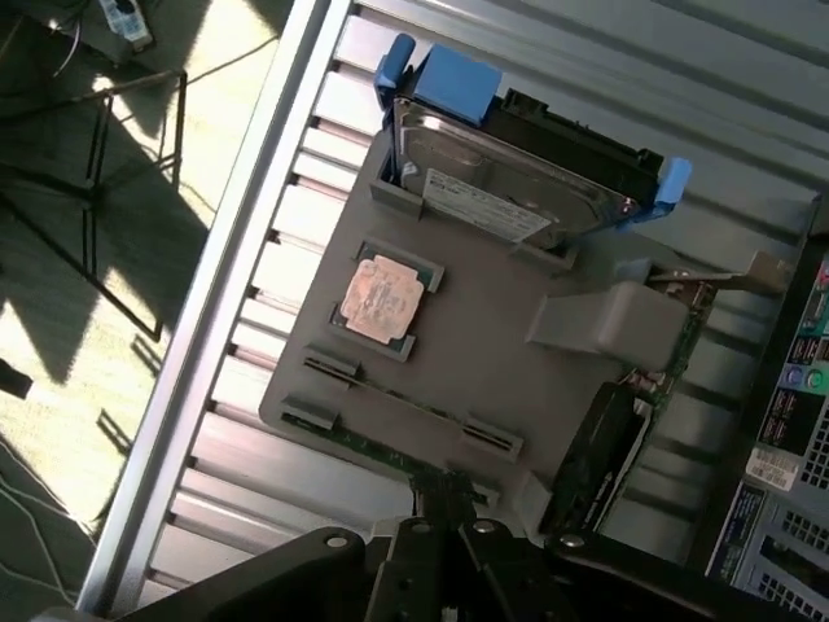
how wide the processor chip at pixel (378,307) is (meters)? Number only. Answer: 0.043
Find the distance between the grey parts tray and the camera. Report lengths in meters. Number only. Answer: 0.330
